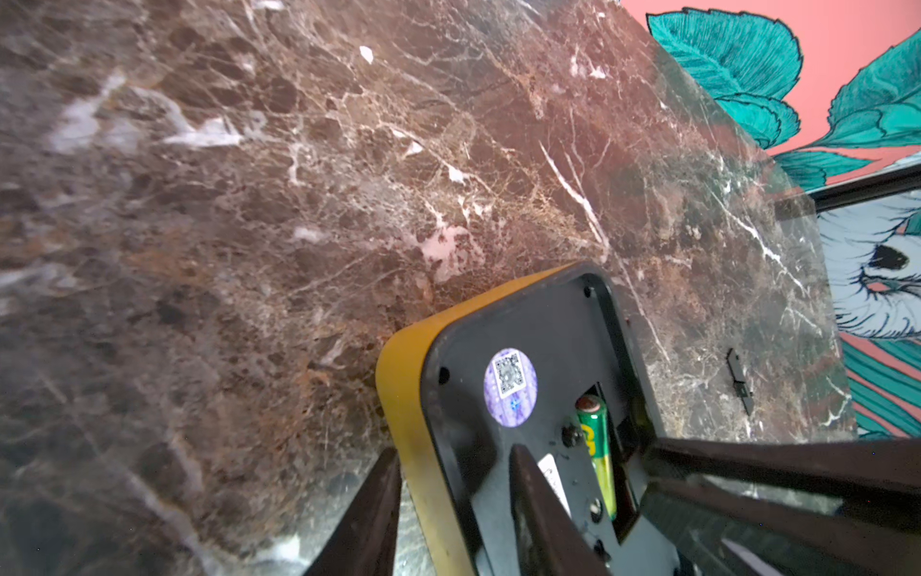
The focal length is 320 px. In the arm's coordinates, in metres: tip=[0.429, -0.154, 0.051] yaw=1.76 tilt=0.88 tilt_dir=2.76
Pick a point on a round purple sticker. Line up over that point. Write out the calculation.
Round purple sticker: pixel (510, 382)
Where the gripper would land: (452, 462)
Gap right in the picture ≈ 0.019 m
Gap up in the picture ≈ 0.021 m
Picture right, in the arm's axes = (cos(yaw), sin(yaw)) = (cos(1.76), sin(1.76)) = (-0.188, 0.982)
Picture up, in the arm's axes = (-sin(yaw), cos(yaw)) = (-0.982, -0.188)
Move = gap right × picture right + gap up × picture up = 0.019 × (-0.188, 0.982) + 0.021 × (-0.982, -0.188) = (-0.024, 0.015) m
Target = tip + move = (0.429, -0.154) + (-0.024, 0.015) = (0.405, -0.139) m
Distance to move = √((-0.024)² + 0.015²) = 0.028 m
Already lined up (within 0.02 m)? 0.028 ≥ 0.02, so no
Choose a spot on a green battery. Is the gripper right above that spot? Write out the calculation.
Green battery: pixel (590, 406)
Where the gripper would land: (452, 462)
Gap right in the picture ≈ 0.060 m
Gap up in the picture ≈ 0.011 m
Picture right, in the arm's axes = (cos(yaw), sin(yaw)) = (cos(1.76), sin(1.76)) = (-0.188, 0.982)
Picture up, in the arm's axes = (-sin(yaw), cos(yaw)) = (-0.982, -0.188)
Move = gap right × picture right + gap up × picture up = 0.060 × (-0.188, 0.982) + 0.011 × (-0.982, -0.188) = (-0.022, 0.057) m
Target = tip + move = (0.429, -0.154) + (-0.022, 0.057) = (0.407, -0.097) m
Distance to move = √((-0.022)² + 0.057²) = 0.061 m
Lined up (within 0.02 m)? 0.061 ≥ 0.02, so no
